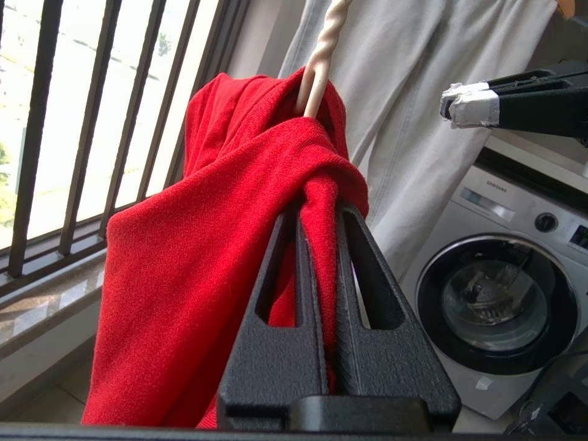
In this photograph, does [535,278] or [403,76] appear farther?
[535,278]

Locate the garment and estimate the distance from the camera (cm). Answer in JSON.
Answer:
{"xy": [184, 264], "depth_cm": 13.9}

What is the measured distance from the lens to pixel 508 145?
1.28m

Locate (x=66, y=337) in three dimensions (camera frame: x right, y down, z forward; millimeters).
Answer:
(-531, 273, 897)

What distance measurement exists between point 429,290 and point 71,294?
1.07 meters

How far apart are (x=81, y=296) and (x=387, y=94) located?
783mm

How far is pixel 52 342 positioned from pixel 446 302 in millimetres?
1169

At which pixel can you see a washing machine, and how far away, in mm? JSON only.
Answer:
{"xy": [520, 288], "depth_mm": 1300}

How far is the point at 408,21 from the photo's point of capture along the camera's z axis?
25.10 inches

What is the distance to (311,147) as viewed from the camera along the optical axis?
0.473 ft

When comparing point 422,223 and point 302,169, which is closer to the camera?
point 302,169

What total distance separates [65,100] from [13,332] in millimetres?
468

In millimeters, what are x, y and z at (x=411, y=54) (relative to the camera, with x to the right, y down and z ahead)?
(190, -271, 647)

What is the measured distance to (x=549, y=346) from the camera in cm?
124.5

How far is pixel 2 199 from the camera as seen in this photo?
76.6 cm

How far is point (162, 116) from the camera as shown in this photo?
3.489ft

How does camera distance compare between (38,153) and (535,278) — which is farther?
(535,278)

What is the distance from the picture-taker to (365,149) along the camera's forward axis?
2.326 ft

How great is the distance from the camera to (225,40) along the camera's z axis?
3.947 ft
